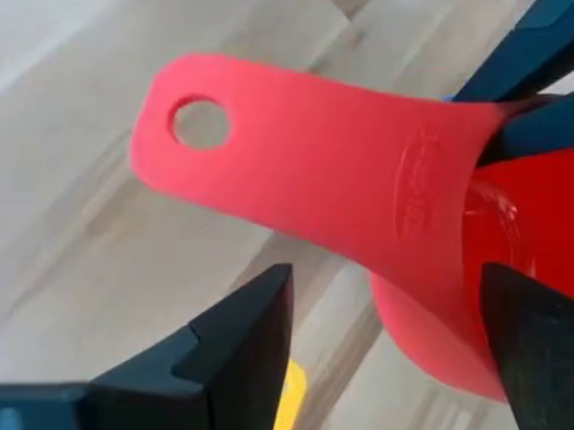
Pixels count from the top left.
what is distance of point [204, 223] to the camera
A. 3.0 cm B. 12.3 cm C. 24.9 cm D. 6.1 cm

C

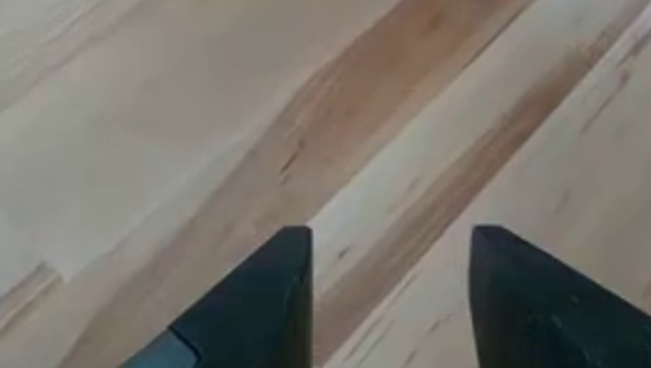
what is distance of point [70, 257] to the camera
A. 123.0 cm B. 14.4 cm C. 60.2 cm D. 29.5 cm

D

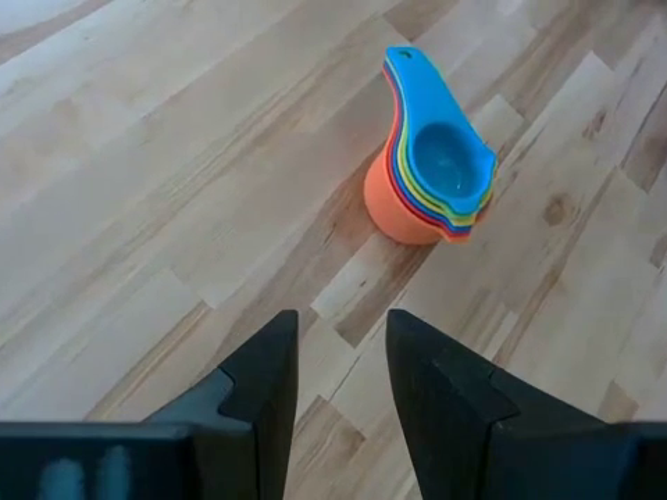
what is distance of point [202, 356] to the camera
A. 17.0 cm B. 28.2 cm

B

